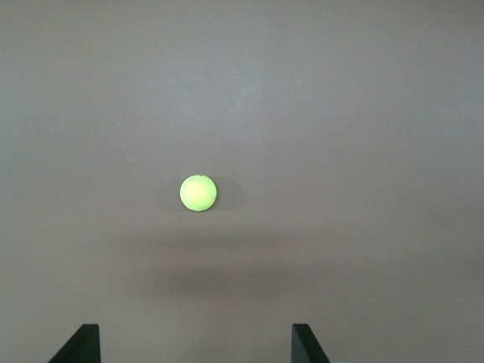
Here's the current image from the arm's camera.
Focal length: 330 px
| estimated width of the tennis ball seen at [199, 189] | 6.4 cm |
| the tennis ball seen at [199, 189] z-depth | 56.9 cm |
